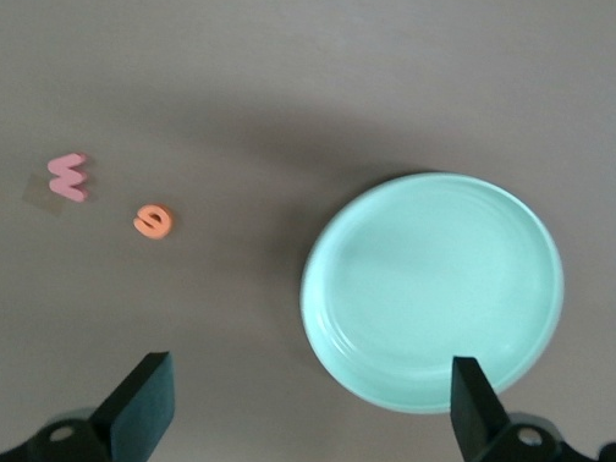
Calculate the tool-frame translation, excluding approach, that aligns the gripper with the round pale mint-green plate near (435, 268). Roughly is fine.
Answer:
83 millimetres right, 24 millimetres down
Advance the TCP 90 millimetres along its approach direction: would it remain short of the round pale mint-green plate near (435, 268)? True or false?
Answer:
True
